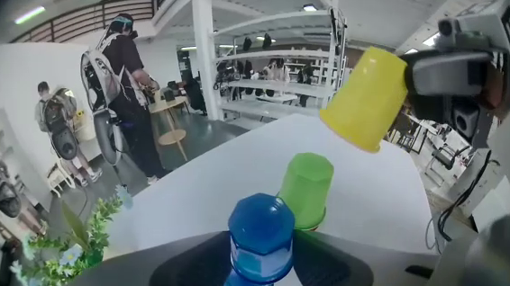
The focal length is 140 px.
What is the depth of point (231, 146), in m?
0.463
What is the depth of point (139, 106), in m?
0.819
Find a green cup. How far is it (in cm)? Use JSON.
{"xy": [307, 181], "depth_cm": 12.2}
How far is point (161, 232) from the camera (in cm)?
22.2
